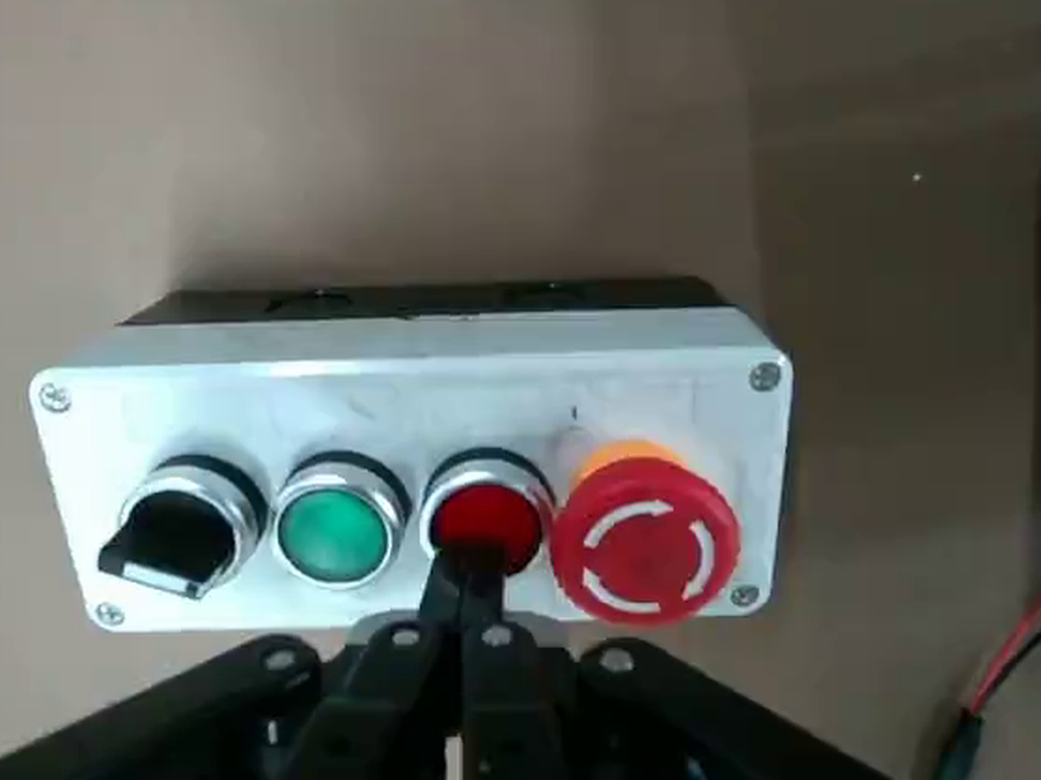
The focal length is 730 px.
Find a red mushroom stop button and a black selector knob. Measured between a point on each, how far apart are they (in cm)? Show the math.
Red mushroom stop button: at (644, 536), depth ≈ 14.5 cm
Black selector knob: at (181, 532), depth ≈ 15.4 cm
Offset in the image plane ≈ 9.7 cm
Depth offset = 15.4 - 14.5 = 0.9 cm
Straight-line distance = √(offset in the image plane² + depth offset²) = √(9.7² + 0.9²) = 9.7 cm
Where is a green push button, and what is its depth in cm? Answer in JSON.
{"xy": [342, 532], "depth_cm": 15.8}
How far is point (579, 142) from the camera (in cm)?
20.5
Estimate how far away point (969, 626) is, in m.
0.259
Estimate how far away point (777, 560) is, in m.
0.250
